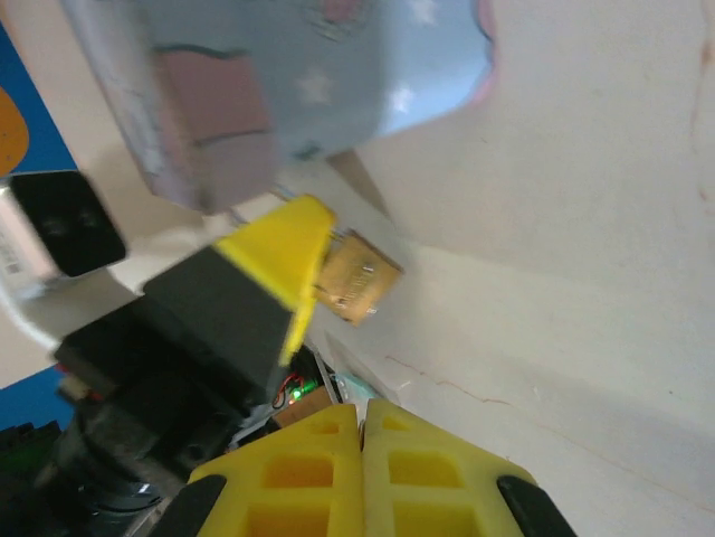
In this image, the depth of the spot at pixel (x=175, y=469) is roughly 143 mm.
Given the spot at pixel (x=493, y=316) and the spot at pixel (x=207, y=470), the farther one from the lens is the spot at pixel (x=493, y=316).
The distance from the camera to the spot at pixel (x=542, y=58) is 91 mm.
